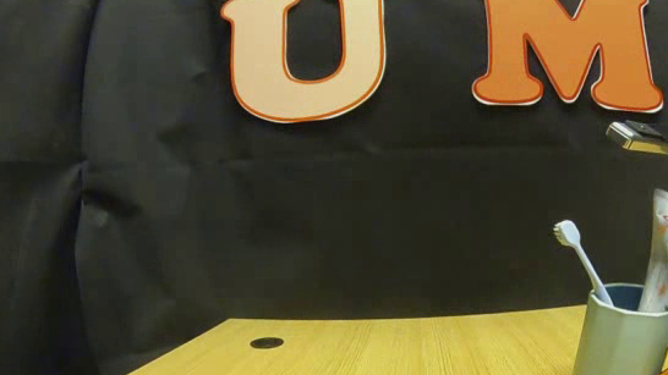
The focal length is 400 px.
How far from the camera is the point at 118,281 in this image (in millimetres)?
610

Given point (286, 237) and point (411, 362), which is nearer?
point (411, 362)

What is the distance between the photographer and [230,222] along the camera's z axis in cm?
68.7

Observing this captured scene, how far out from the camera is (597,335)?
24.5 centimetres

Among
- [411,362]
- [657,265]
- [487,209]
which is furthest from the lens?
[487,209]

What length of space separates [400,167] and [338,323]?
32.9 cm

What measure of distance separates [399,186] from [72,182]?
57.1 centimetres

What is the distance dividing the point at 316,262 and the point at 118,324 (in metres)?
0.397

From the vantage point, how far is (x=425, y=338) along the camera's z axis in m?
0.552

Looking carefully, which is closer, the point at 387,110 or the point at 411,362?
the point at 411,362

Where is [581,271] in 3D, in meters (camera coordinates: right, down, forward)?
(0.442, 0.162, 0.584)

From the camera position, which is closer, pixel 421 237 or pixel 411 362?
pixel 411 362

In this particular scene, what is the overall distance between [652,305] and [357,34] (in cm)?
59.7

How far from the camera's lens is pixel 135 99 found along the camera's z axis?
0.642 m

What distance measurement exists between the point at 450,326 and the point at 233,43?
68.8 centimetres

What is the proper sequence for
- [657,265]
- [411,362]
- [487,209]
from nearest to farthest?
[657,265] → [411,362] → [487,209]

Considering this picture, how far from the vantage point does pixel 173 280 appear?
66.9cm

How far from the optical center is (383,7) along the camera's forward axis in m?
0.606

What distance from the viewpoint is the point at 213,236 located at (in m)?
0.693

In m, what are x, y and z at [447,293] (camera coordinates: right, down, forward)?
(0.192, 0.206, 0.626)

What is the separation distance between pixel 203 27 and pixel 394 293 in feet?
2.214

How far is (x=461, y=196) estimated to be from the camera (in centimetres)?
61.2

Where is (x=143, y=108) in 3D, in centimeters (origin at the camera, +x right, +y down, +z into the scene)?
(-35.0, -17.4, 64.9)
